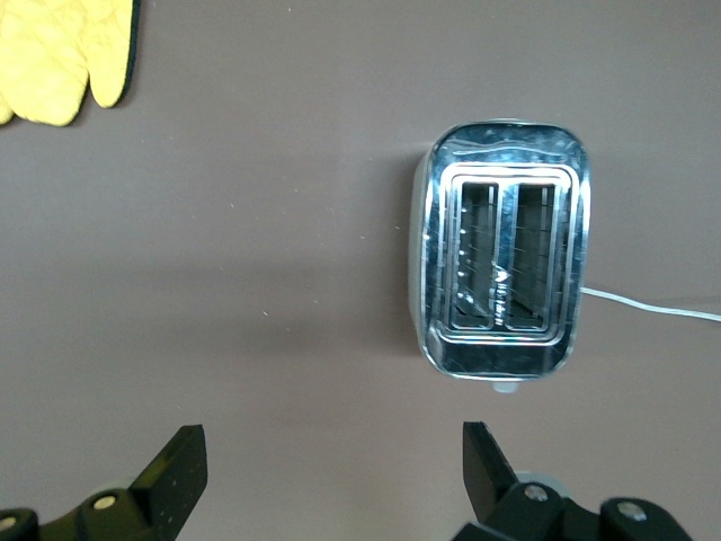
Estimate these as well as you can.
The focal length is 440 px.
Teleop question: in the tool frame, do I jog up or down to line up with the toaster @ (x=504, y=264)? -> up
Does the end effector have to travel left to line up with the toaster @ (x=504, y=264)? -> nope
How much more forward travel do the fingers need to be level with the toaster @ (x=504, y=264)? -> roughly 249 millimeters
